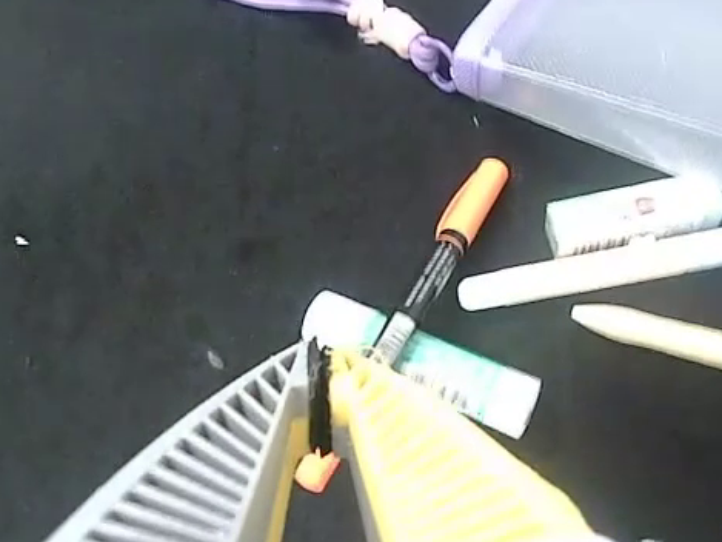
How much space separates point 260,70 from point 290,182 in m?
0.067

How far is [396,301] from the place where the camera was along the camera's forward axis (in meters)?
0.265

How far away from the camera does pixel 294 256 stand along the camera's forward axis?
0.286 metres

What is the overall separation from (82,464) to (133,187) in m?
0.120

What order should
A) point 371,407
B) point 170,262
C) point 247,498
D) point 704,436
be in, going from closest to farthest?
1. point 247,498
2. point 371,407
3. point 704,436
4. point 170,262

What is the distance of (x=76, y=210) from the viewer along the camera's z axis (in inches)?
12.59

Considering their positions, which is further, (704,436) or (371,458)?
(704,436)

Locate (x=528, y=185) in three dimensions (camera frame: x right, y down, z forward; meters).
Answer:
(0.066, -0.034, 0.273)

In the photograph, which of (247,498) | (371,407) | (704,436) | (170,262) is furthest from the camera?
(170,262)

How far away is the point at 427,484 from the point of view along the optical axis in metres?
0.096

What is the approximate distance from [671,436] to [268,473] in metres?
0.167

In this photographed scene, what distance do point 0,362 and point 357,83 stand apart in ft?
0.627

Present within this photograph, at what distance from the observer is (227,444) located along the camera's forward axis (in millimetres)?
104

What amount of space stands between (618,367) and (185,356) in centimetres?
16.1

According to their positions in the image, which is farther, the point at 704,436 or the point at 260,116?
the point at 260,116

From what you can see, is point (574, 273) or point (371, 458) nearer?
point (371, 458)

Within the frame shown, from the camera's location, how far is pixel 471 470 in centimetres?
9.7

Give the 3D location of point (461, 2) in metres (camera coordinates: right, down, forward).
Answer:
(0.047, -0.126, 0.324)

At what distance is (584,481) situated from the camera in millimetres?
223

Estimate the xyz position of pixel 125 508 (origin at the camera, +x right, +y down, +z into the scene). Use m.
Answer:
(-0.029, 0.029, 0.089)

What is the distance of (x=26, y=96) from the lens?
356mm

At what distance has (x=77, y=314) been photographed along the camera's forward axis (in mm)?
297

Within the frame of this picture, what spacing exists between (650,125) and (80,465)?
0.237 m
